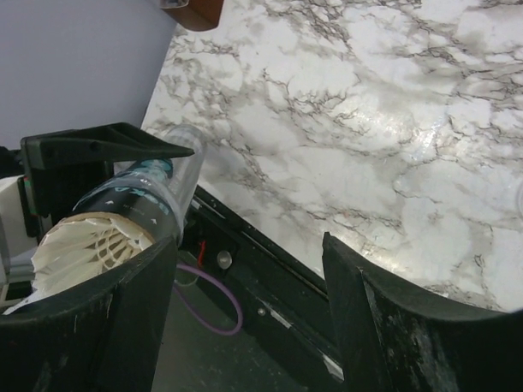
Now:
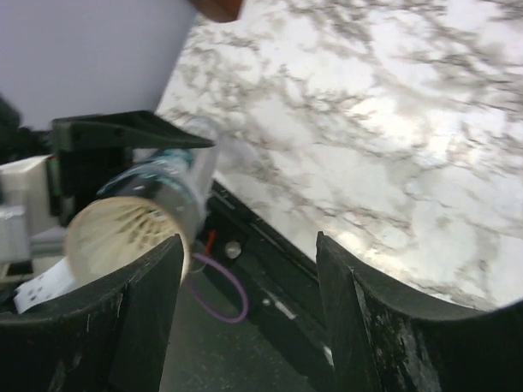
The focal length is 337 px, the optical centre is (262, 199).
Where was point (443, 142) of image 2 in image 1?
[429, 136]
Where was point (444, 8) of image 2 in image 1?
[420, 1]
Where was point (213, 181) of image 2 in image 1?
[200, 191]
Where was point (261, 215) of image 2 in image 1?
[251, 222]
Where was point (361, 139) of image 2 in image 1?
[347, 139]
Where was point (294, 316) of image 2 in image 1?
[290, 324]
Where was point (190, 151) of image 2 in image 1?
[168, 161]
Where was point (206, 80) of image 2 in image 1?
[189, 89]
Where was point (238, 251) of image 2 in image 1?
[229, 261]
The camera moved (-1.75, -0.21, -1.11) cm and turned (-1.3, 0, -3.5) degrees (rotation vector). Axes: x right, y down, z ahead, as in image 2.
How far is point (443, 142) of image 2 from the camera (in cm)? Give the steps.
Match in image 1: (429, 136)
Lens distortion: small
Without the rotation = (429, 136) rotated by (1.3, 0, 3.5) degrees = (433, 138)
Parallax in x = 433 - 443 = -10 px
Pixels from centre = 433 - 262 = 171 px
Depth = (focal length × move right - pixels from centre × move ahead) / parallax = (337 × (-1.75) - 171 × (-1.11)) / (-10) = (-589.75 - (-189.81)) / (-10) = -399.94 / (-10) = 40.0 cm
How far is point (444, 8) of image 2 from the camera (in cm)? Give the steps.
Match in image 1: (420, 1)
Lens distortion: small
Without the rotation = (420, 1) rotated by (1.3, 0, 3.5) degrees = (434, 1)
Parallax in x = 434 - 444 = -10 px
Pixels from centre = 434 - 262 = 172 px
Depth = (focal length × move right - pixels from centre × move ahead) / parallax = (337 × (-1.75) - 172 × (-1.11)) / (-10) = (-589.75 - (-190.92)) / (-10) = -398.83 / (-10) = 39.9 cm
